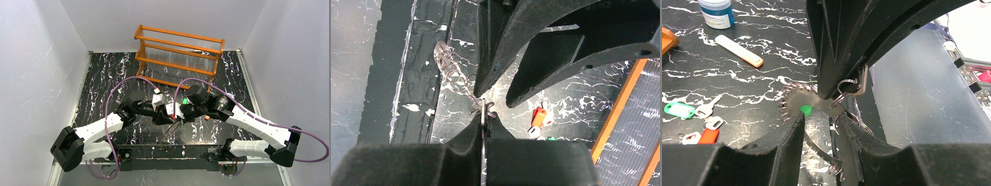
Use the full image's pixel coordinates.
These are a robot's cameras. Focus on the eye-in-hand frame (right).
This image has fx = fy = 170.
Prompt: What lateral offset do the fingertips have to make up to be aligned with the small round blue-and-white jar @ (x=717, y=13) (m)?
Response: That's 0.234 m left.

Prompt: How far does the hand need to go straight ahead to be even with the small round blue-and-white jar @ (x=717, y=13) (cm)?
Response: The small round blue-and-white jar @ (x=717, y=13) is 29.4 cm ahead.

